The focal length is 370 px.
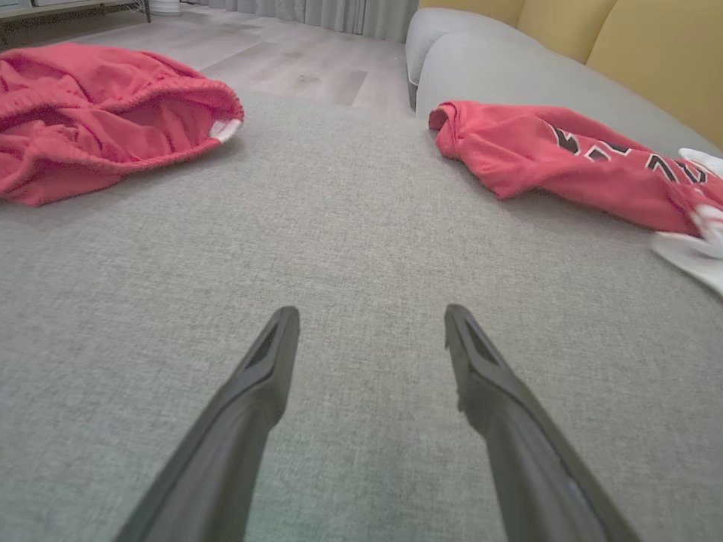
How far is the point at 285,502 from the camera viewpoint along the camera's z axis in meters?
0.11

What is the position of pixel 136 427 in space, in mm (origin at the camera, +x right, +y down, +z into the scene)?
(-77, 54, 124)

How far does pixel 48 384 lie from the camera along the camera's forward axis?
0.13 meters

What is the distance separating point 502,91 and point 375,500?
28.83 inches

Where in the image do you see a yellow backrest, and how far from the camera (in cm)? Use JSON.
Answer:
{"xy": [717, 67], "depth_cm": 78.1}

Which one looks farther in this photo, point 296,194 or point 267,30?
point 267,30

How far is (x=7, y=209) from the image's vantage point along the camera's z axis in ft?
0.63

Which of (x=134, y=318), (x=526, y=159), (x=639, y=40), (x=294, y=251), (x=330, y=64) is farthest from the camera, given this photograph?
(x=330, y=64)

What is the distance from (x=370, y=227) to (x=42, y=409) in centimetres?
16.2

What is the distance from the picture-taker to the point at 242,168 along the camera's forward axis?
244mm

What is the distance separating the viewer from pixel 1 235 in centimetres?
17.7

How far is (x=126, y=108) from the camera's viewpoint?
233 mm

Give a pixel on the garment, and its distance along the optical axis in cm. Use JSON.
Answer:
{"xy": [565, 161], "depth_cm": 23.5}

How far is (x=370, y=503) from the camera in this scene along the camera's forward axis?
0.12m

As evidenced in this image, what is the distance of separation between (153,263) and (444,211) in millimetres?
164

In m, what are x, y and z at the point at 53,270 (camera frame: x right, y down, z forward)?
(-0.138, 0.000, 0.165)

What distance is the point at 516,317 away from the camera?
0.17 m

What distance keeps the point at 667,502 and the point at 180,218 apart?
248mm
